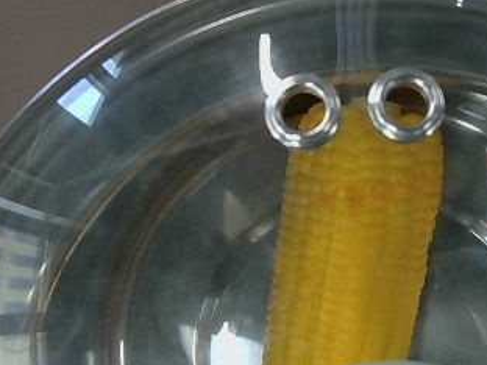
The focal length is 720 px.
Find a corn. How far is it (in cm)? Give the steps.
Pixel: (351, 262)
Opposite edges: (275, 255), (425, 276)
Span in pixels = √((425 - 275)² + (276 - 255)²) = 151 px
Actual span ≈ 4.9 cm
Distance from the camera = focal length × actual span / span in pixels = 720 × 4.9 / 151 = 23.4 cm
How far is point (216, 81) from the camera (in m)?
0.186
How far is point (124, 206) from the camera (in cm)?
20.3
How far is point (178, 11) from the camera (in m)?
0.173
